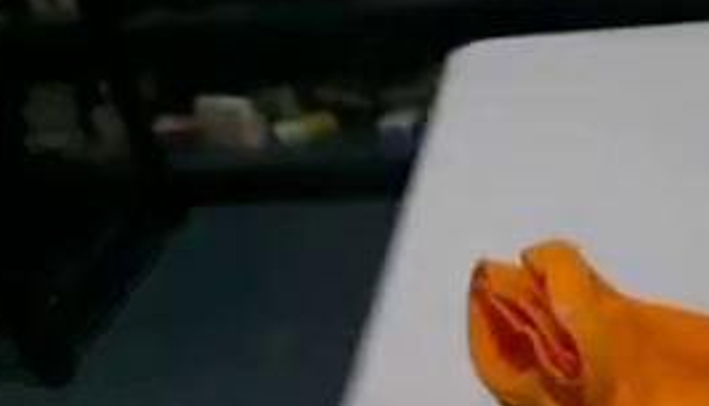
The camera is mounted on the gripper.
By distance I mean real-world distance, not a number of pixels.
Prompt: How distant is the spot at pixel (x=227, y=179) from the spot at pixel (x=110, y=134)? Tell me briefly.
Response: Best guess: 0.29 meters.

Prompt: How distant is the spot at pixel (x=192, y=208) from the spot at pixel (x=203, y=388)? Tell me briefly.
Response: Best guess: 0.65 meters.

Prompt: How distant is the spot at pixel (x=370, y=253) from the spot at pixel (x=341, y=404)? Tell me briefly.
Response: Best guess: 0.42 meters.

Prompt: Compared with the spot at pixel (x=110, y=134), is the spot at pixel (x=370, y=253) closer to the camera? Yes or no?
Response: yes

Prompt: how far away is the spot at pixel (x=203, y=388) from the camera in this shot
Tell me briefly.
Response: Approximately 1.62 meters.

